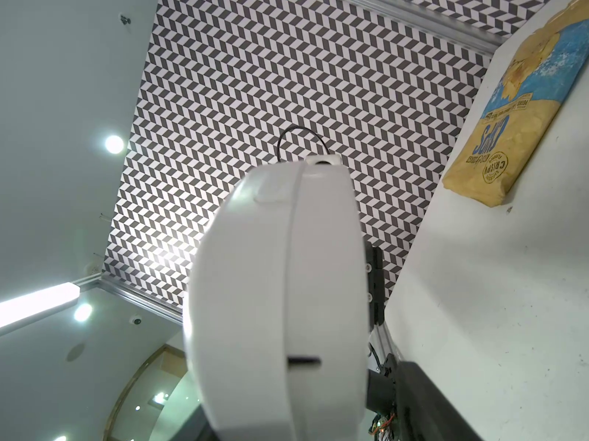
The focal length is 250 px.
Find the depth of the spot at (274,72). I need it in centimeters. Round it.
Approx. 68 cm
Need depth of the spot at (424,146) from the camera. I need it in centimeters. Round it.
Approx. 64 cm
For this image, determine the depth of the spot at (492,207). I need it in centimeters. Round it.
Approx. 33 cm
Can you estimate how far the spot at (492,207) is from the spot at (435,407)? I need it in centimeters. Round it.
Approx. 37 cm
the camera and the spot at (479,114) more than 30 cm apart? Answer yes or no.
Yes
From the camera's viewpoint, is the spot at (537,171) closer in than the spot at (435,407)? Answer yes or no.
No
